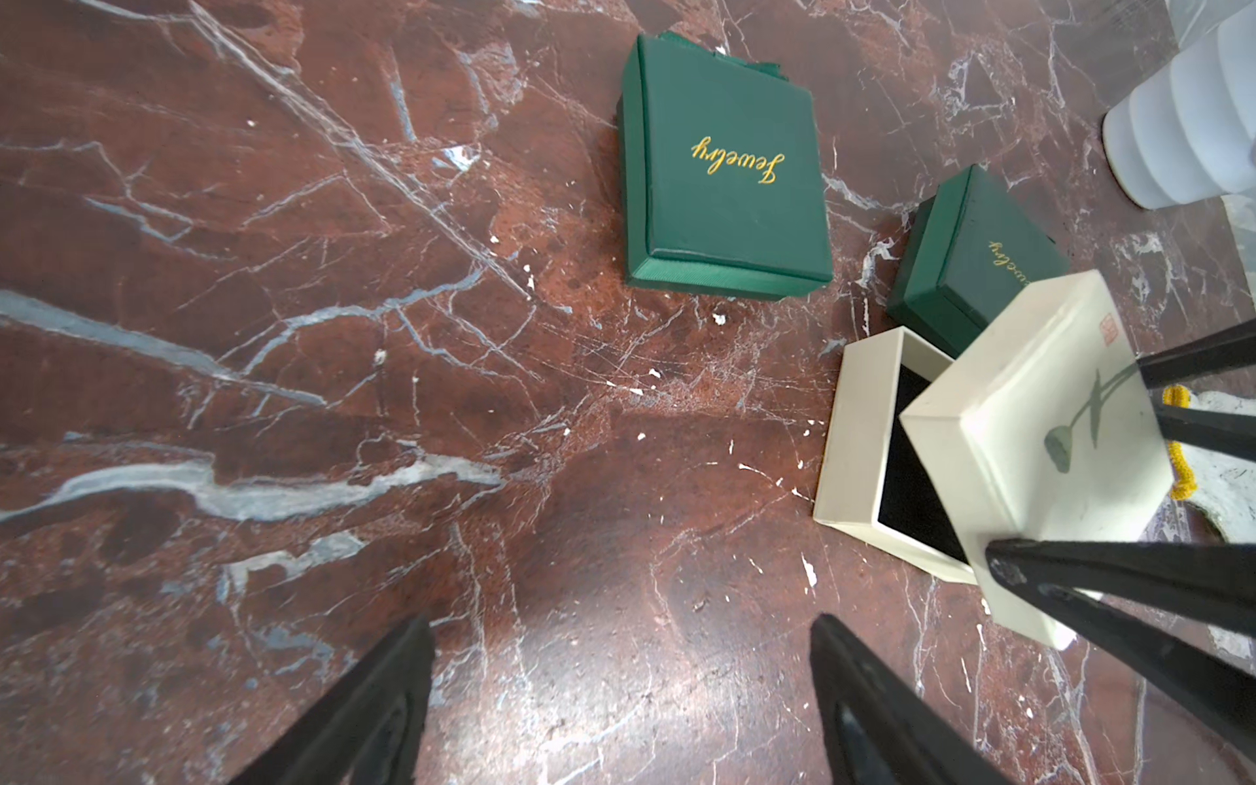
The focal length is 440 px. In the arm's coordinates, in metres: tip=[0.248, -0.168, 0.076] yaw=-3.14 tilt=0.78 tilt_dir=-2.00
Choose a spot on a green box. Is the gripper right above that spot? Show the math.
Green box: at (726, 219)
Where the gripper would land: (553, 584)
Offset right in the picture ≈ 0.053 m
Offset up in the picture ≈ 0.125 m
Picture right, in the arm's axes = (cos(yaw), sin(yaw)) = (cos(-3.14), sin(-3.14)) = (-1.000, -0.002)
Picture up, in the arm's axes = (-sin(yaw), cos(yaw)) = (0.002, -1.000)
Move = offset right × picture right + offset up × picture up = 0.053 × (-1.000, -0.002) + 0.125 × (0.002, -1.000) = (-0.053, -0.125) m
Target = tip + move = (0.248, -0.168) + (-0.053, -0.125) = (0.195, -0.293) m
Distance to move = √((-0.053)² + (-0.125)²) = 0.136 m
Lined up (within 0.02 m)? 0.136 ≥ 0.02, so no
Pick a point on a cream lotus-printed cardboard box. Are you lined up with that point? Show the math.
Cream lotus-printed cardboard box: at (1031, 426)
Where the gripper would land: (553, 584)
Offset right in the picture ≈ 0.134 m
Offset up in the picture ≈ 0.049 m
Picture right, in the arm's axes = (cos(yaw), sin(yaw)) = (cos(-3.14), sin(-3.14)) = (-1.000, -0.002)
Picture up, in the arm's axes = (-sin(yaw), cos(yaw)) = (0.002, -1.000)
Move = offset right × picture right + offset up × picture up = 0.134 × (-1.000, -0.002) + 0.049 × (0.002, -1.000) = (-0.134, -0.049) m
Target = tip + move = (0.248, -0.168) + (-0.134, -0.049) = (0.114, -0.217) m
Distance to move = √((-0.134)² + (-0.049)²) = 0.143 m
Lined up (within 0.02 m)? 0.143 ≥ 0.02, so no
